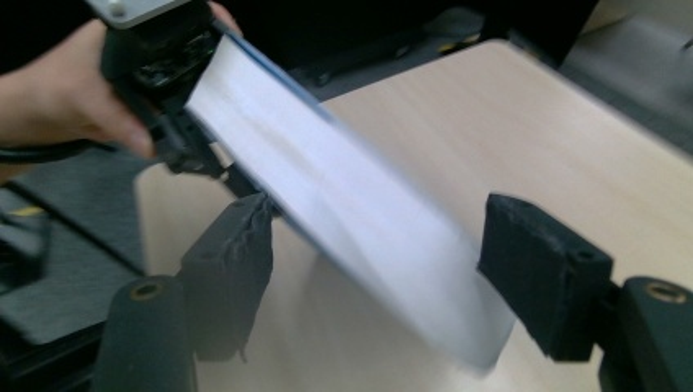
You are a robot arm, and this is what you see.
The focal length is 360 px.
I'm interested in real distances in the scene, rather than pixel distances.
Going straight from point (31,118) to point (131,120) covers 9 centimeters.
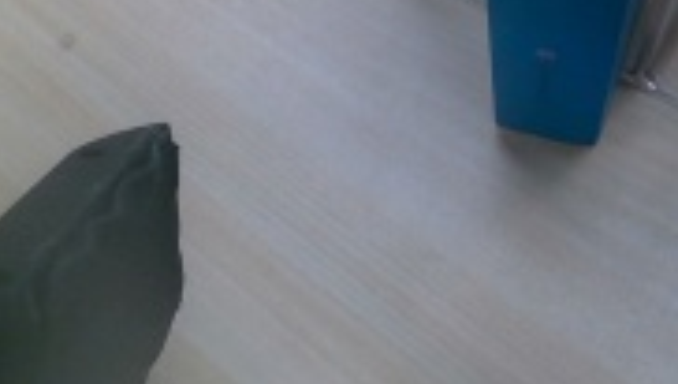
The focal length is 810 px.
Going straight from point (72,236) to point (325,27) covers 18 centimeters.
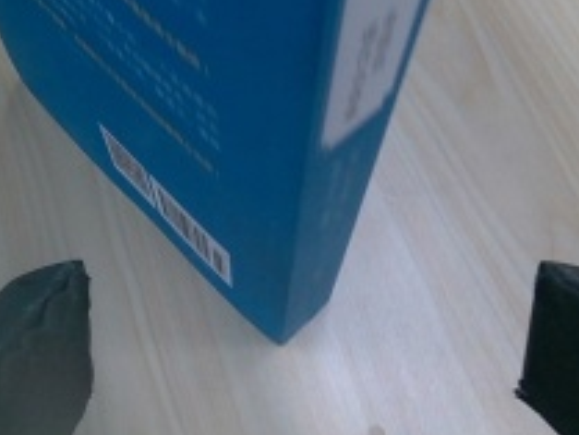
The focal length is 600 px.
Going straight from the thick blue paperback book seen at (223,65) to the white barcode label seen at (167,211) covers 10 centimeters.
